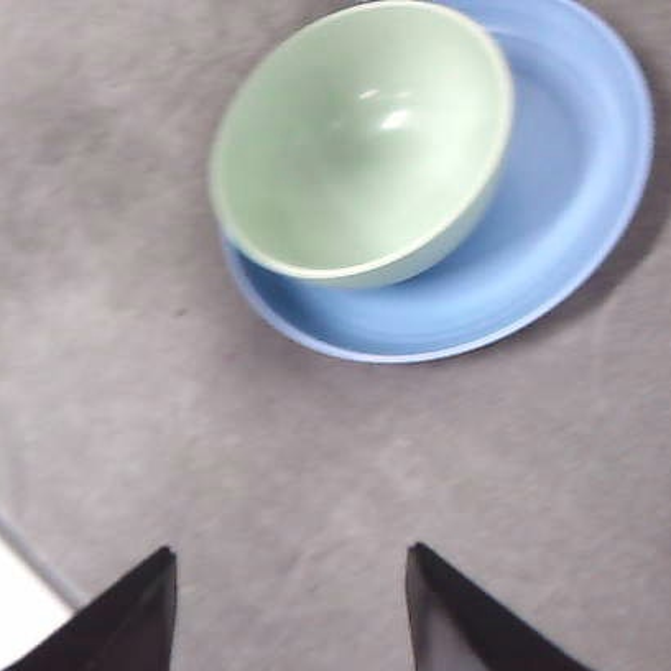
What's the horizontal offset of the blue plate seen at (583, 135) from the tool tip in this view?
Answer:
13.5 centimeters to the right
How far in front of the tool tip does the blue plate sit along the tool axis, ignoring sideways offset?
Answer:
~25.7 centimeters
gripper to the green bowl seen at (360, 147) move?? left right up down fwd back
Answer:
3.8 centimeters to the right, 5.1 centimeters up, 30.0 centimeters forward
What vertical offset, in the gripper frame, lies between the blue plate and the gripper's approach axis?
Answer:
5.8 centimeters up
